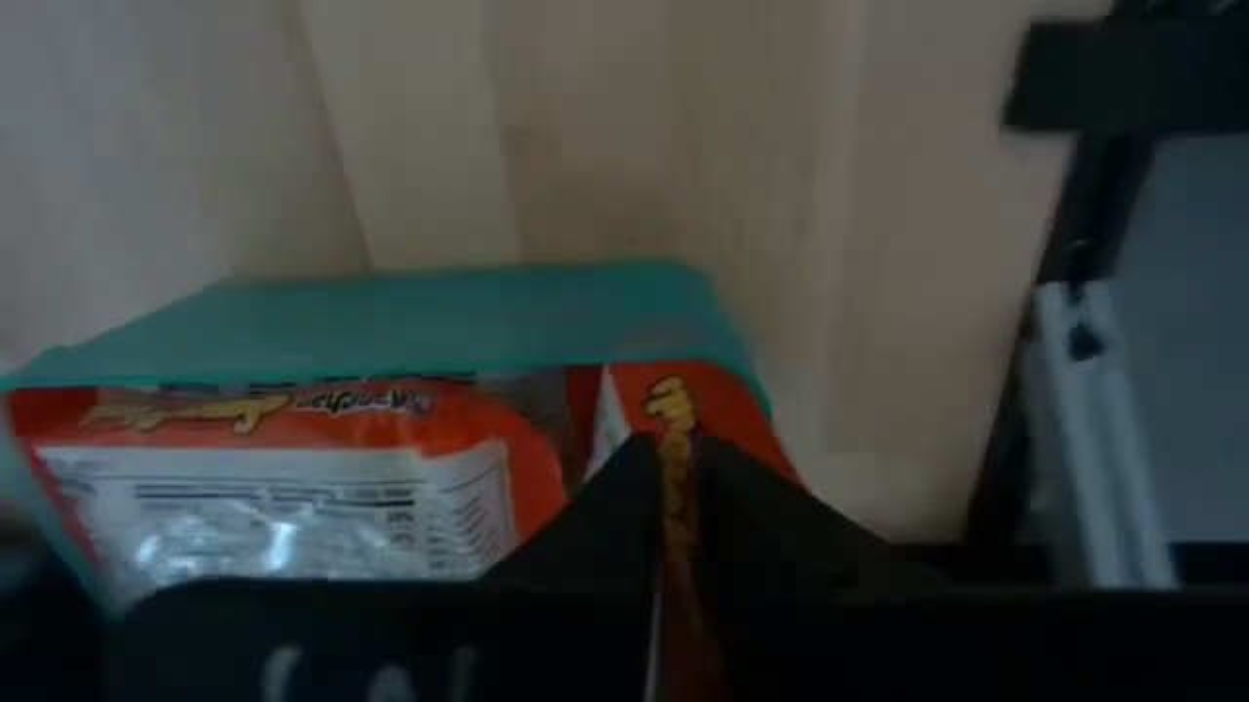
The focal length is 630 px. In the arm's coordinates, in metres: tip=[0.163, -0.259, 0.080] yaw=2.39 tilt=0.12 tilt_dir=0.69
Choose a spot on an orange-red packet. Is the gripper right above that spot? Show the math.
Orange-red packet: at (672, 422)
Going straight down, the gripper lands at: (687, 467)
Error right in the picture ≈ -0.003 m
Error up in the picture ≈ 0.009 m
Picture right, in the arm's axes = (cos(yaw), sin(yaw)) = (cos(2.39), sin(2.39)) = (-0.731, 0.683)
Picture up, in the arm's axes = (-sin(yaw), cos(yaw)) = (-0.683, -0.731)
Move = error right * picture right + error up * picture up = -0.003 * (-0.731, 0.683) + 0.009 * (-0.683, -0.731) = (-0.004, -0.009) m
Goal = tip + move = (0.163, -0.259) + (-0.004, -0.009) = (0.159, -0.268) m
Distance to move = sqrt((-0.004)^2 + (-0.009)^2) = 0.010 m
Lined up (within 0.02 m)? 0.010 < 0.02, so yes
